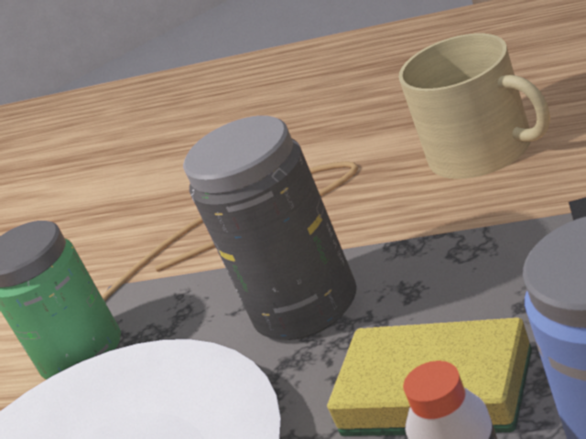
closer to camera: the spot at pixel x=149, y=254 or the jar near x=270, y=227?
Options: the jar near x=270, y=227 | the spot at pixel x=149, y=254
the jar near x=270, y=227
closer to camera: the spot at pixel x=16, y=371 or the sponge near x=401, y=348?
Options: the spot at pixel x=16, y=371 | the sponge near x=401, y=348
the sponge near x=401, y=348
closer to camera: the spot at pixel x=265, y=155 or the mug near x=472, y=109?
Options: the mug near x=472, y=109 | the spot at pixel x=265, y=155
the spot at pixel x=265, y=155
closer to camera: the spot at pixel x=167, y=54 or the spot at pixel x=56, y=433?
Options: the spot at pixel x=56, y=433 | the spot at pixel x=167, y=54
the spot at pixel x=56, y=433
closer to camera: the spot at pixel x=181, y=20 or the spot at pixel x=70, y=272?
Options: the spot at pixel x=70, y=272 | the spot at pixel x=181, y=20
the spot at pixel x=70, y=272
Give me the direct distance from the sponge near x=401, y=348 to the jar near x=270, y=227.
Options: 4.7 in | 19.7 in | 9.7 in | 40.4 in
4.7 in
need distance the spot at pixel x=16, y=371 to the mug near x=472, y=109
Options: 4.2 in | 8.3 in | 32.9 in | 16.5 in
16.5 in
